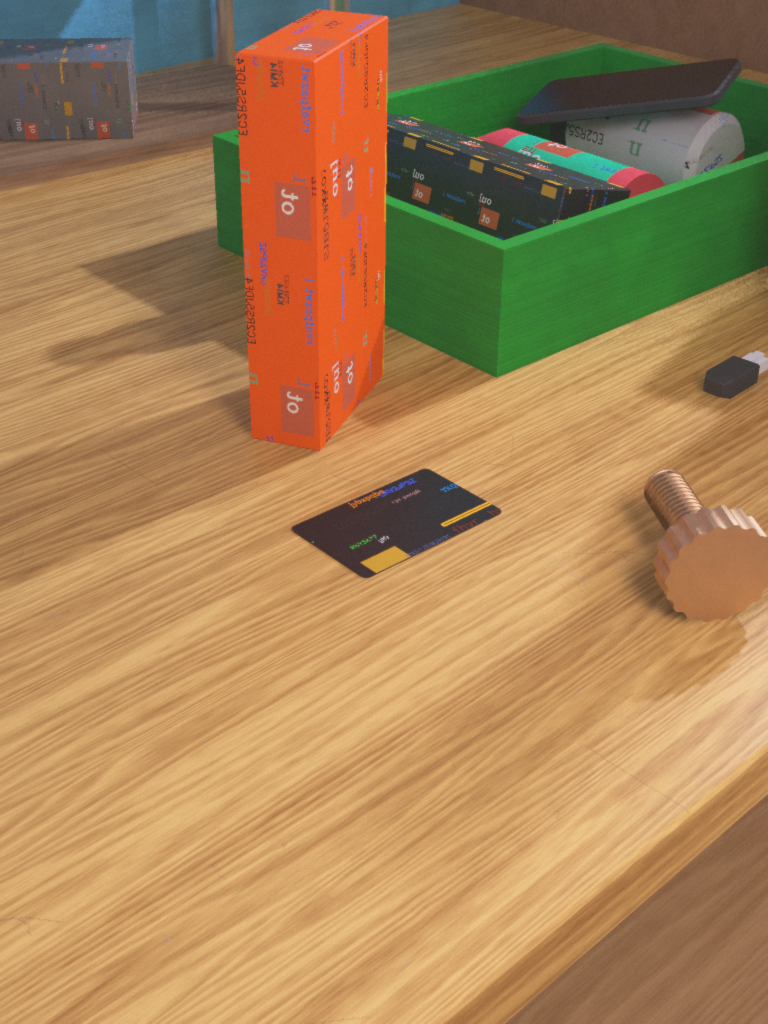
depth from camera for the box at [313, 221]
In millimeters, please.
~654 mm
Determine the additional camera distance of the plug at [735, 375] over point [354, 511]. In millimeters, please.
~101 mm
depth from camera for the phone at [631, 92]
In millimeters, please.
~987 mm
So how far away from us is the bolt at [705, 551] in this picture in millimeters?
~577 mm
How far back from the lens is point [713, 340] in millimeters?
~835 mm
